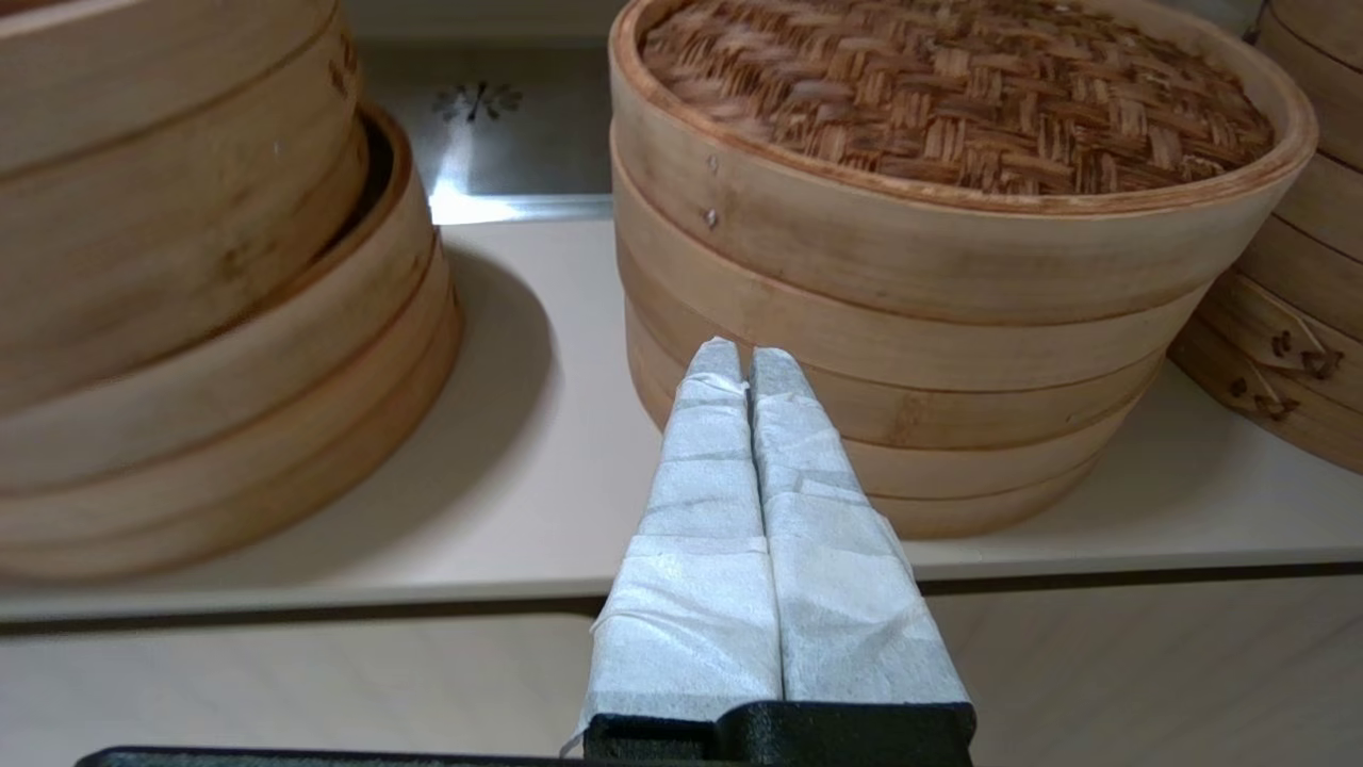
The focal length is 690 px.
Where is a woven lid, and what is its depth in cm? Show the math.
Pixel: (948, 96)
Opposite edges: (683, 107), (1255, 107)
Apparent span = 1255 − 683 = 572 px
True span ≈ 22.4 cm
Distance = focal length × true span / apparent span = 690 × 22.4 / 572 = 27.0 cm
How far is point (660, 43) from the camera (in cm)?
29.0
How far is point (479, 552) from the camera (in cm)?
30.9
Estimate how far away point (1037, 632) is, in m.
0.358
